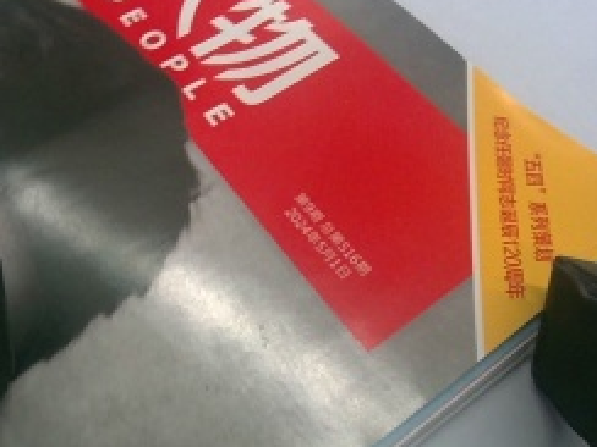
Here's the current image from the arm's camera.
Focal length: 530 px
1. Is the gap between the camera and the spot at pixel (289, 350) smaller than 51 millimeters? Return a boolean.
false
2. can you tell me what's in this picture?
it's a close-up of a magazine with chinese text on its cover, lying at an angle on a pale surface, with dark gripper tips at the edges.
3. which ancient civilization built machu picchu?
the inca built machu picchu in the 15th century.
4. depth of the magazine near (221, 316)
About 90 millimeters.
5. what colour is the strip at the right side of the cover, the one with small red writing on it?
yellow-orange
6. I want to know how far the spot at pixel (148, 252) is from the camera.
The spot at pixel (148, 252) sits about 94 millimeters away.
